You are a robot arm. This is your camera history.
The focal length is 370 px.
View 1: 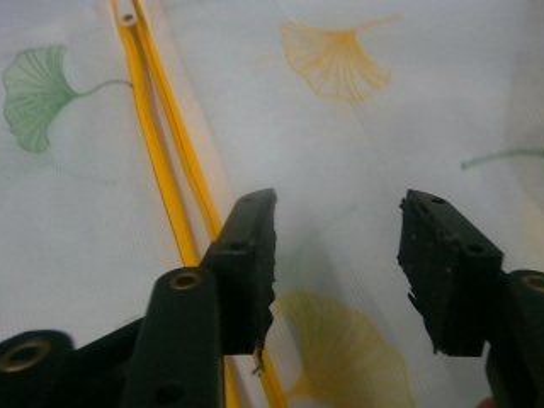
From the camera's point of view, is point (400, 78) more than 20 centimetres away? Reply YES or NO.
NO
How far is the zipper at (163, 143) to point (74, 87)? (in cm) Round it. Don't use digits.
five centimetres
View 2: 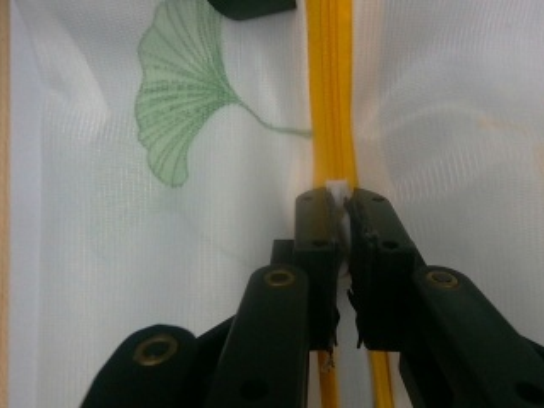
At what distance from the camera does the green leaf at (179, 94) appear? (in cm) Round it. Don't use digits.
eleven centimetres
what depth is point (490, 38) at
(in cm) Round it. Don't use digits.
ten centimetres
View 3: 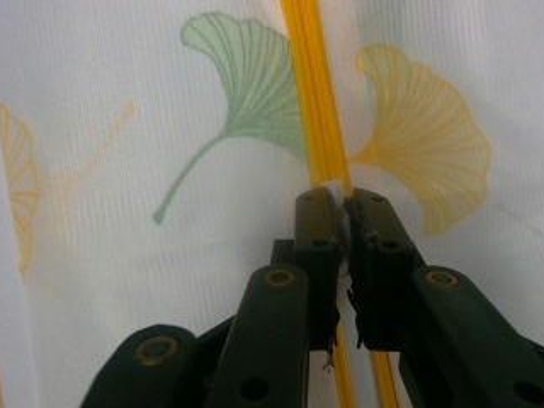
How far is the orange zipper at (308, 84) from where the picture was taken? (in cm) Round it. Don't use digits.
eleven centimetres
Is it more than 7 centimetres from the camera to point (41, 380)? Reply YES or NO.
YES
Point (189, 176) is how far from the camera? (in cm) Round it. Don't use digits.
twelve centimetres
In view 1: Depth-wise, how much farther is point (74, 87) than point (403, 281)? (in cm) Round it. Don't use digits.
four centimetres
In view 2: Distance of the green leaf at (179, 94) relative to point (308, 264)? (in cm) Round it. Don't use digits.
seven centimetres
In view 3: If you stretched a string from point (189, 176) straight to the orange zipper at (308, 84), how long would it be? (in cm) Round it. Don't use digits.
five centimetres
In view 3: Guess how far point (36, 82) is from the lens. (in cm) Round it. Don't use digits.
eleven centimetres
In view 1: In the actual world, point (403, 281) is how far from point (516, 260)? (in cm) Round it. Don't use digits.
five centimetres
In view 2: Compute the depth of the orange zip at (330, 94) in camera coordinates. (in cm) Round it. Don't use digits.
ten centimetres
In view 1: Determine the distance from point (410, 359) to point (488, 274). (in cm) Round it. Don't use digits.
eight centimetres
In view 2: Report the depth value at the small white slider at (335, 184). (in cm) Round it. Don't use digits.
ten centimetres
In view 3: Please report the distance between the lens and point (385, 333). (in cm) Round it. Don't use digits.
eight centimetres
